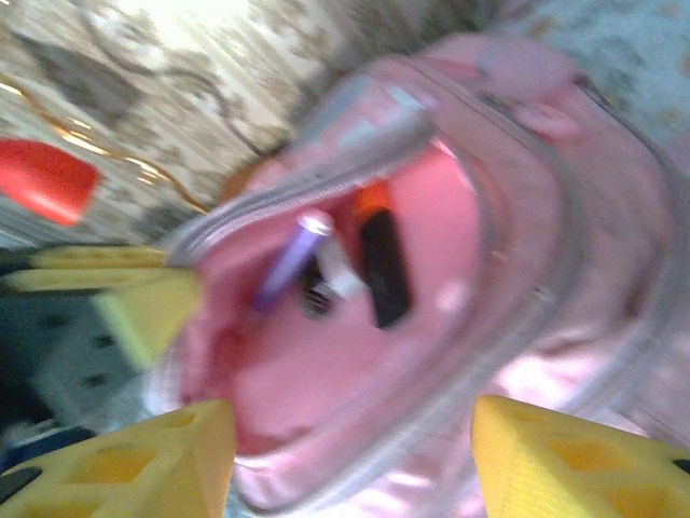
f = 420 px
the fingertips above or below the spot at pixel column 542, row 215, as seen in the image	below
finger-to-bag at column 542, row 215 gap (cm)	16
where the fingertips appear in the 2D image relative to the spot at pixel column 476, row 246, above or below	below
